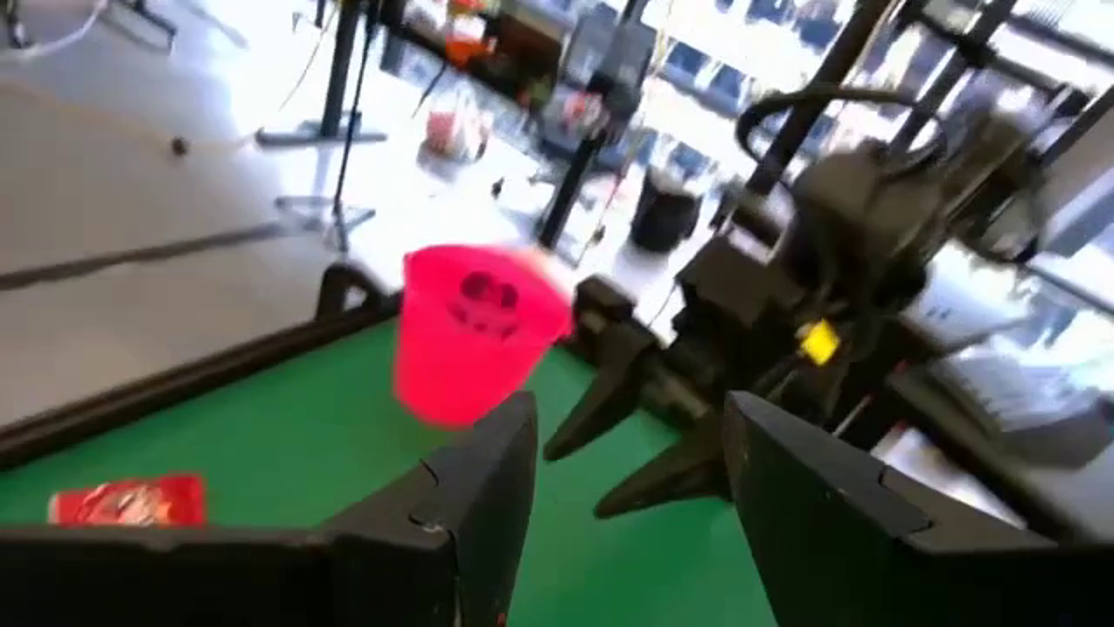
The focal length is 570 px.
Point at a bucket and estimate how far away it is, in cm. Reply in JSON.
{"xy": [484, 310], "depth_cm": 55.2}
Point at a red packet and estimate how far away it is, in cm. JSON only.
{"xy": [161, 502], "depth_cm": 34.1}
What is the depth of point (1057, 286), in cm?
270.6
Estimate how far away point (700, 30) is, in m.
3.00
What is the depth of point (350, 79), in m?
2.84
